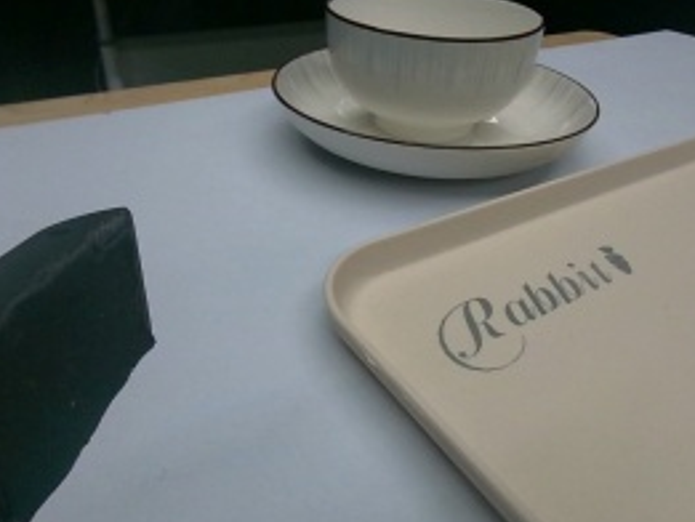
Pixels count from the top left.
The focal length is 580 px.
Tell me which of the surface at column 485, row 129 and the bowl at column 432, row 46 is more distant from the lens.
Answer: The surface at column 485, row 129
Say how far the surface at column 110, row 166 is from the bowl at column 432, row 46. (Unit: inches) Round it.
Answer: 7 inches
For my depth test, please say which of the surface at column 496, row 27 and the surface at column 675, row 470 is the farther object.
Answer: The surface at column 496, row 27
between the surface at column 110, row 166 and the surface at column 653, row 382 which is further from camera
Answer: The surface at column 110, row 166
distance from camera to the surface at column 621, row 454? (Unit: inches) Round it.
Answer: 6 inches
Could you estimate how far the surface at column 469, row 464 is from the camera? (Unit: inches) Round it.
Answer: 6 inches
